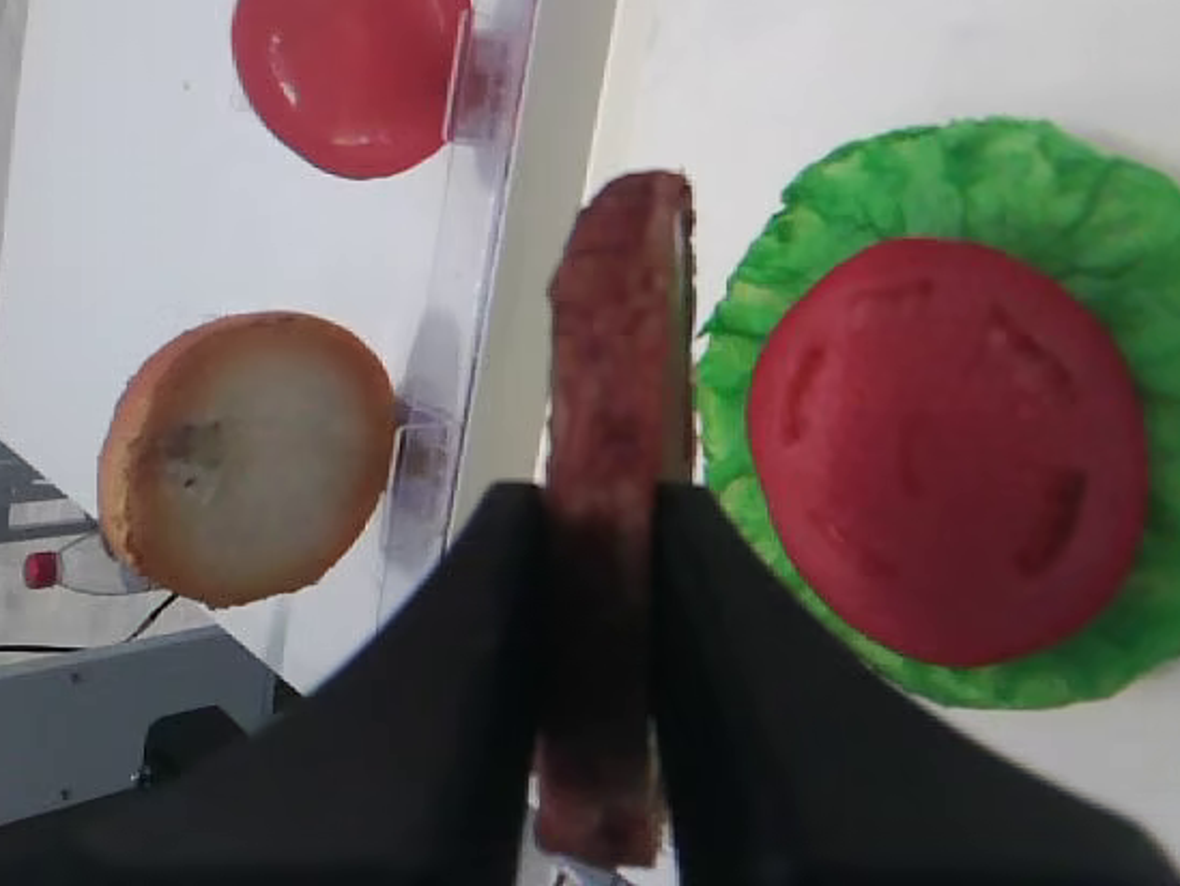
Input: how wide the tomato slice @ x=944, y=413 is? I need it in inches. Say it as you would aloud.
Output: three inches
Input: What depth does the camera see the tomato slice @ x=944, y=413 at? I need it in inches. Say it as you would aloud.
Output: eight inches
